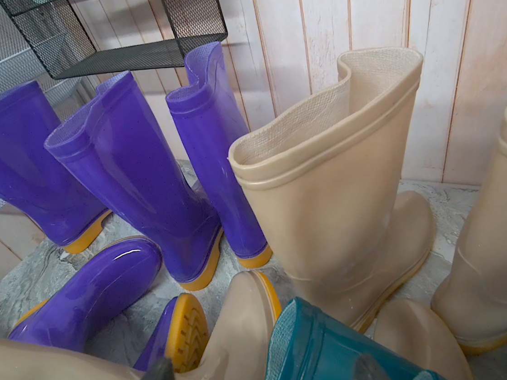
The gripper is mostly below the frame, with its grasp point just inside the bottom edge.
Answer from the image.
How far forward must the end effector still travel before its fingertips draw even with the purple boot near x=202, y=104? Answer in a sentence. The remaining forward travel before the fingers are even with the purple boot near x=202, y=104 is 0.232 meters.
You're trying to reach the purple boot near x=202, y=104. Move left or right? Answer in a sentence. To center on the purple boot near x=202, y=104, the arm must translate left.
